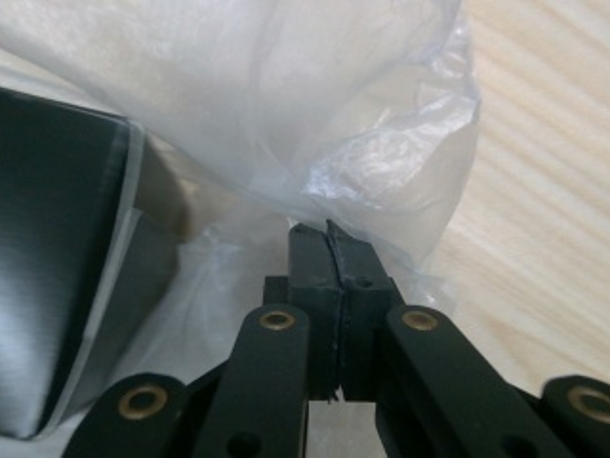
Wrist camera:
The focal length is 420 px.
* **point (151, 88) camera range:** 11 centimetres
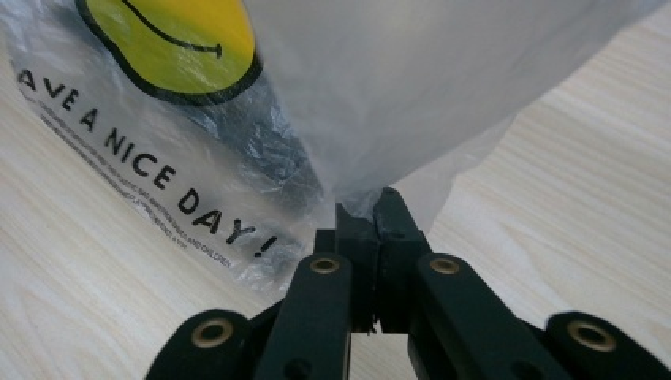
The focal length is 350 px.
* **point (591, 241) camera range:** 20 centimetres
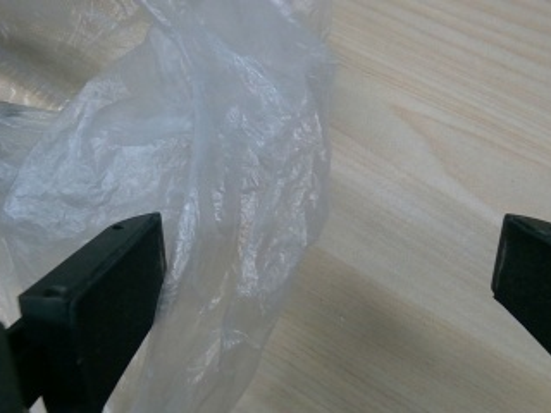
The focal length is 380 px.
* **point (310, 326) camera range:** 14 centimetres
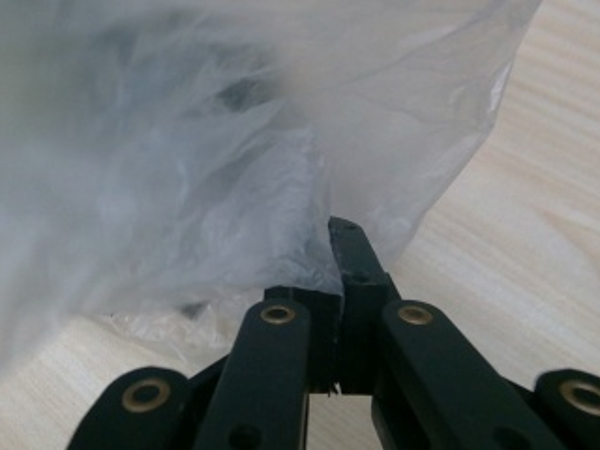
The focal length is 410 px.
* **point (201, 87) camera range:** 19 centimetres
